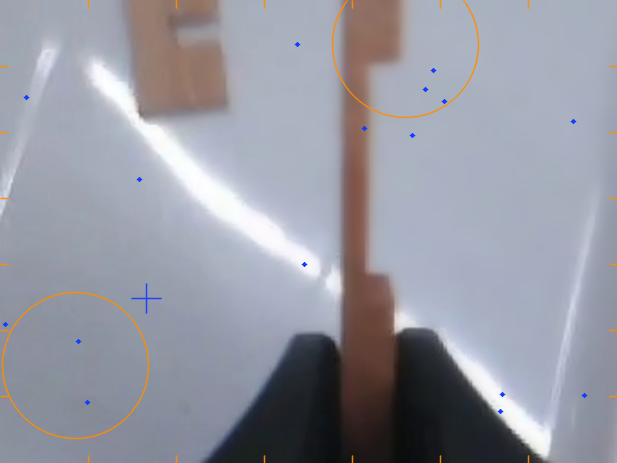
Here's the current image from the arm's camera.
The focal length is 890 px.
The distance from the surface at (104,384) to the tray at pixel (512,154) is 127 millimetres.
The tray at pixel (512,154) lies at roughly 248 millimetres from the camera.
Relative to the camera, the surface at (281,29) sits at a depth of 253 millimetres.
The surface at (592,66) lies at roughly 251 millimetres from the camera.
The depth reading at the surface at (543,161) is 247 millimetres.
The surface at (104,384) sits 240 millimetres from the camera.
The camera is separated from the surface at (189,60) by 247 millimetres.
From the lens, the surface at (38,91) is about 252 millimetres away.
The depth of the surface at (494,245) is 244 millimetres.
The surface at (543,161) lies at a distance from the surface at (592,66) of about 32 millimetres.
